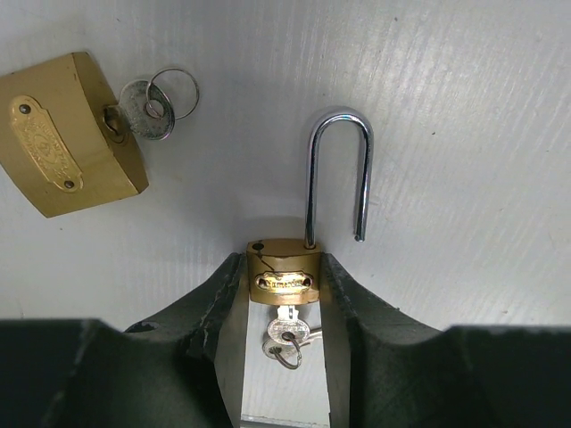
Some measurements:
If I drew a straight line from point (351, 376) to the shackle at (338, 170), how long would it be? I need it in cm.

9.0

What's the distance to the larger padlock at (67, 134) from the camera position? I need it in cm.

11.0

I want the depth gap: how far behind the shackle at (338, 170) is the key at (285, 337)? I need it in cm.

3.5

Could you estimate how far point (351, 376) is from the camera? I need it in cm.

5.3

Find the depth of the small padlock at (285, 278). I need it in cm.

13.7

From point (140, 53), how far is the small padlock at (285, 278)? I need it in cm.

9.4

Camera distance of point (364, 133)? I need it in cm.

12.5

